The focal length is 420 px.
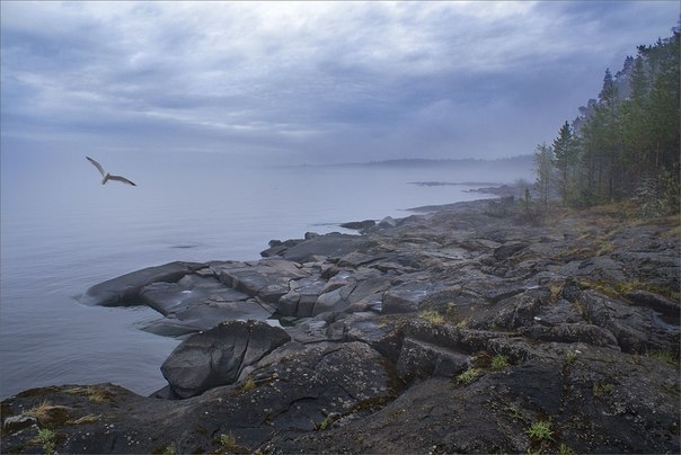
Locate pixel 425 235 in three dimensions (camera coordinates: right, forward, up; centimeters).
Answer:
(1031, 5081, -102)

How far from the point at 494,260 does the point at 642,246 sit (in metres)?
8.93

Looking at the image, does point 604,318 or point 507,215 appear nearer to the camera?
point 604,318

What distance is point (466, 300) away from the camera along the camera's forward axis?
58.9ft

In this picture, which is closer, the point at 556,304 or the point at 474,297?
the point at 556,304

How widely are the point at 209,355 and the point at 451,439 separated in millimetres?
12325

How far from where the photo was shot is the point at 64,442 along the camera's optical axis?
1015 cm

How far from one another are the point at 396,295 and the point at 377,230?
4842 centimetres

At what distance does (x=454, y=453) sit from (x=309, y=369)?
5119 mm

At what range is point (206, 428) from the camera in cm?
1023

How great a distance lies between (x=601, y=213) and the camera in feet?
177

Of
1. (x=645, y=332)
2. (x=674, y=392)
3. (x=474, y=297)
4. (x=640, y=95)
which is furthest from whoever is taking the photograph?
(x=640, y=95)

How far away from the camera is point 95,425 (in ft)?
35.1

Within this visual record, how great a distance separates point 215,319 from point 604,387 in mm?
24707

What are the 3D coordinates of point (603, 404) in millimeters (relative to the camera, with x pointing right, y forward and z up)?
(5588, 8906, -3769)

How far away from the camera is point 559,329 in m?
12.1

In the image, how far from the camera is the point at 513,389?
9.46 metres

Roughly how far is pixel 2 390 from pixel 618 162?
7648 cm

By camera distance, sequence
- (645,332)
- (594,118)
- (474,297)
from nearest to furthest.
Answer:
(645,332) → (474,297) → (594,118)

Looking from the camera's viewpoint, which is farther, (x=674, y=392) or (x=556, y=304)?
(x=556, y=304)

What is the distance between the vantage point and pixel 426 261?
34.5 meters

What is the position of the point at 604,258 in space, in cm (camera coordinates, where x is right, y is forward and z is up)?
(1371, 2177, -161)

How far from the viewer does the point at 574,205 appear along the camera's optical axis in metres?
65.6
